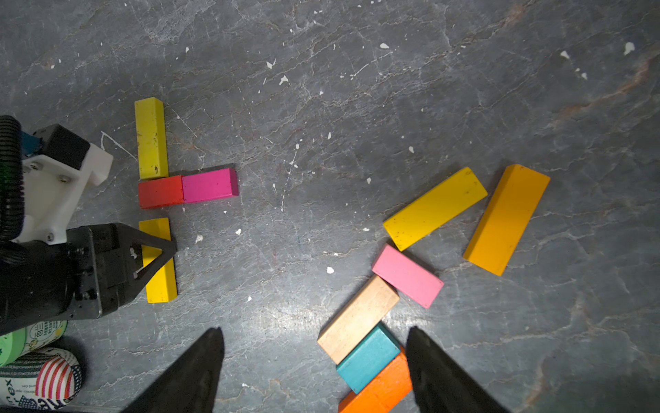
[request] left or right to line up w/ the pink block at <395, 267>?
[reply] Pretty sure it's right.
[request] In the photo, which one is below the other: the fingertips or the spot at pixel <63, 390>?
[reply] The spot at pixel <63, 390> appears below the fingertips in the photo.
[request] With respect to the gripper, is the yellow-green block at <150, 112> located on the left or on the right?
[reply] Left, no doubt.
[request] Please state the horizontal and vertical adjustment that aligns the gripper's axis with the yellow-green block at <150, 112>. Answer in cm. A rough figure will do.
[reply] You'd move 20 cm left and 6 cm up.
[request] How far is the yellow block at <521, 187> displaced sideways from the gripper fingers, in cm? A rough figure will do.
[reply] 18 cm right.
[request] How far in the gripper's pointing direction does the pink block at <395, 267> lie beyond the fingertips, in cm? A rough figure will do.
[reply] It's 11 cm.
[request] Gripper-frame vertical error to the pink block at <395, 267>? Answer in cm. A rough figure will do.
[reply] It's 6 cm down.
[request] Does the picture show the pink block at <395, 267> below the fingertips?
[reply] No.
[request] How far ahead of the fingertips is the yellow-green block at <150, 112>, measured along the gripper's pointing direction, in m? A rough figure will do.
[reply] Approx. 0.23 m.
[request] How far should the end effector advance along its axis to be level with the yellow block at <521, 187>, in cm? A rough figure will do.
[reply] The yellow block at <521, 187>: 13 cm.
